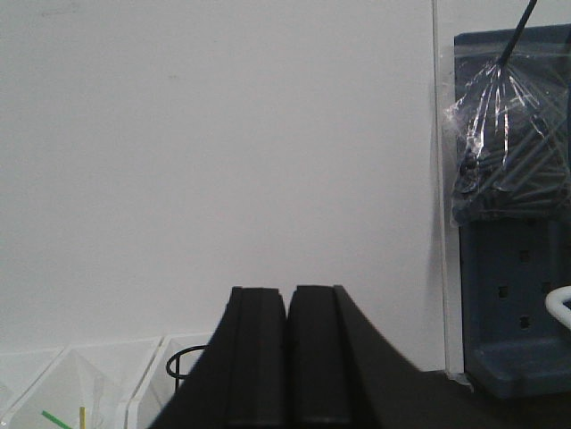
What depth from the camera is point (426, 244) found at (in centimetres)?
72.6

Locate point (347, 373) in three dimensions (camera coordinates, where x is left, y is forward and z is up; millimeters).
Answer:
(-12, 83, -32)

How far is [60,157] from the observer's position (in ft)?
2.25

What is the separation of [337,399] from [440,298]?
72.2 centimetres

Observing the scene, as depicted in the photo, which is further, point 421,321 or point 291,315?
point 421,321

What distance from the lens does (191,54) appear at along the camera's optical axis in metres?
0.67

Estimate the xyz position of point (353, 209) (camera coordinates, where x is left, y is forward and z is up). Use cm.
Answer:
(-11.1, 71.2, -1.5)

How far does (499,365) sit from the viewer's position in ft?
2.22

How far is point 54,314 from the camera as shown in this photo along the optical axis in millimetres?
725

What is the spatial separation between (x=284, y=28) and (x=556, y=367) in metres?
0.64

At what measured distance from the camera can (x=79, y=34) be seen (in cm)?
65.7

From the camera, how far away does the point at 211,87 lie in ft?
2.21

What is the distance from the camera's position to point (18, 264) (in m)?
0.71

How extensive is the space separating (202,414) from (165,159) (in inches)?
25.71

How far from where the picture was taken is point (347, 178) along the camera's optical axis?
2.310ft

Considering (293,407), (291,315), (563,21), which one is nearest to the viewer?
(293,407)

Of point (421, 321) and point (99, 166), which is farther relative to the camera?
point (421, 321)

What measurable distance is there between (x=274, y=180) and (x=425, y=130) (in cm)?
24.9

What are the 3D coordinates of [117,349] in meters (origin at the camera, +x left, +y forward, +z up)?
(0.272, 0.727, -0.243)

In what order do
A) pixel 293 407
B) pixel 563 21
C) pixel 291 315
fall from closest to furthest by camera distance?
1. pixel 293 407
2. pixel 291 315
3. pixel 563 21

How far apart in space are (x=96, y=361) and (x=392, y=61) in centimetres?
66.9

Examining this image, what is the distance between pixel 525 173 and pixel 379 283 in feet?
0.90

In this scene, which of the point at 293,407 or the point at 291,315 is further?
the point at 291,315
